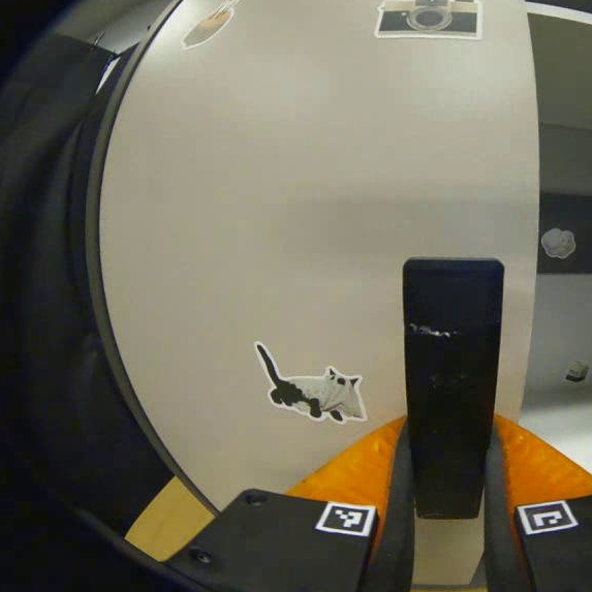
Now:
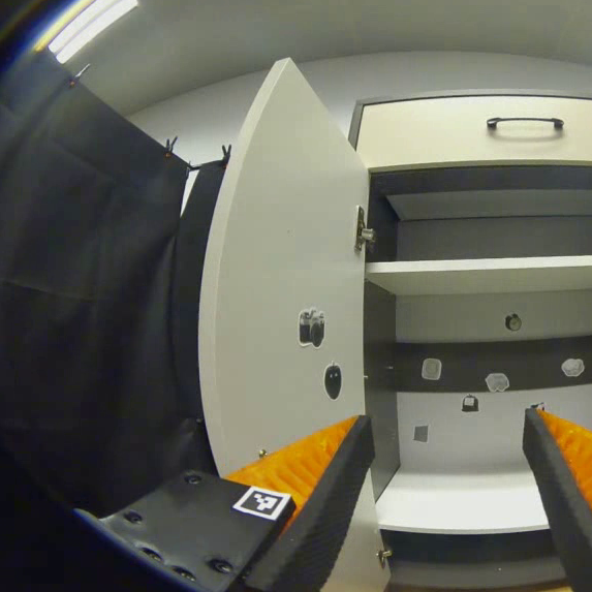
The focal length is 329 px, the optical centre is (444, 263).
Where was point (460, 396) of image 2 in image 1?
hidden
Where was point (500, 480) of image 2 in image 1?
hidden
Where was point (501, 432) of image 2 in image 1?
hidden
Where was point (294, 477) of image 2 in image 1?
on the gripper
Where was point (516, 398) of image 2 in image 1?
hidden
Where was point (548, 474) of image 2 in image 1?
on the gripper
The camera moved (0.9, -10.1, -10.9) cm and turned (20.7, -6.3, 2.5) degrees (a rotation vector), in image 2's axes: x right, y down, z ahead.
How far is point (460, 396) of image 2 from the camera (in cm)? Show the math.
Match in image 1: hidden, so can't triangulate
Depth by eye ≈ 67.5 cm
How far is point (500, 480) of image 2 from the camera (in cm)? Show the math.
Match in image 1: hidden, so can't triangulate
Depth by eye ≈ 57.1 cm
